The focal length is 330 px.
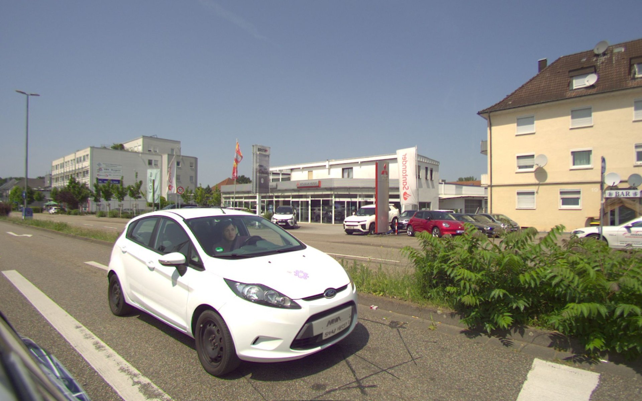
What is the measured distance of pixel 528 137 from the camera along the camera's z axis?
25.6 m

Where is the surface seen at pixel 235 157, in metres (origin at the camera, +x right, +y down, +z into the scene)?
(-6.62, -3.37, 27.37)

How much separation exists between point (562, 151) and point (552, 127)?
72.2 inches

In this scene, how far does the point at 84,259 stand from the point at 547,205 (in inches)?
1110

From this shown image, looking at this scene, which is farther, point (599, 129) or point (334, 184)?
point (334, 184)

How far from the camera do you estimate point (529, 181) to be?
25.5 metres

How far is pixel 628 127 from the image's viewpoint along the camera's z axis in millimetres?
21754

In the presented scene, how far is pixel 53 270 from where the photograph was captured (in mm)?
8018

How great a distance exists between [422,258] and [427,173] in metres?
26.9

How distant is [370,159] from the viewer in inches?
1368

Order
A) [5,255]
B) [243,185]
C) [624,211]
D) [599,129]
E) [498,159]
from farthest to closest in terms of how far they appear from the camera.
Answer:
[243,185] > [498,159] > [599,129] > [624,211] > [5,255]

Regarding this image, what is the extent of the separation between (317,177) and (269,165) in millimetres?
13379

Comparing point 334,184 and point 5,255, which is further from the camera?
point 334,184

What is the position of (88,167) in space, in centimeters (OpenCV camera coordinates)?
(-4948, -676, 7257)

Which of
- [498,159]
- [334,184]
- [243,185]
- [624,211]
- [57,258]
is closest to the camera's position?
[57,258]

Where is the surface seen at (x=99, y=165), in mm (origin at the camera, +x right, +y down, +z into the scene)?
(-47876, -7358, 73602)

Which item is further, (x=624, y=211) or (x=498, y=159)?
(x=498, y=159)

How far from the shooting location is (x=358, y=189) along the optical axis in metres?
31.4

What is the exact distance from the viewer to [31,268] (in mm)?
8160

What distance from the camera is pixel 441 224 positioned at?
676 inches

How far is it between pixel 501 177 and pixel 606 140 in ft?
21.9

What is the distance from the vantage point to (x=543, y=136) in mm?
24913

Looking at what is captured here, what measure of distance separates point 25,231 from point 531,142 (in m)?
35.4
